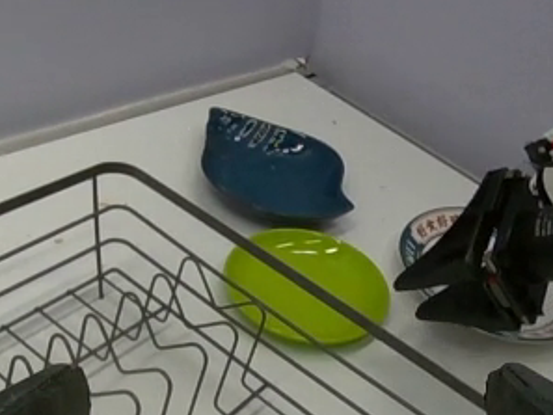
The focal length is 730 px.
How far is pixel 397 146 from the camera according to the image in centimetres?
91.3

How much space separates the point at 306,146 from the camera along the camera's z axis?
2.669ft

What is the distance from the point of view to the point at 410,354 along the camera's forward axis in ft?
1.550

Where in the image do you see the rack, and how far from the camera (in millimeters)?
(287, 384), 562 millimeters

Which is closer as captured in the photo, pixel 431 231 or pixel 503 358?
pixel 503 358

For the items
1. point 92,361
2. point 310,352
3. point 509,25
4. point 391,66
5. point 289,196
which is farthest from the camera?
point 391,66

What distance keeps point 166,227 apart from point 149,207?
0.033 m

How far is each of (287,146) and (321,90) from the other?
20.8cm

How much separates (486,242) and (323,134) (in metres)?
0.389

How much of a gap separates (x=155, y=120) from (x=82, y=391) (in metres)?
0.725

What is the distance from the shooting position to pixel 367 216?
30.45 inches

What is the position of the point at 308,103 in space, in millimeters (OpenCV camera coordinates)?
(42, -131, 955)

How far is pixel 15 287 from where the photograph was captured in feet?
1.947

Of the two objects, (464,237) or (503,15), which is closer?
(464,237)

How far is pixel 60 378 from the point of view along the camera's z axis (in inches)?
5.32

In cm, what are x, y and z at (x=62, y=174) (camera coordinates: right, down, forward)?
(-21.0, -3.1, 73.6)

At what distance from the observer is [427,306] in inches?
23.23

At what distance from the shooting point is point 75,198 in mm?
708
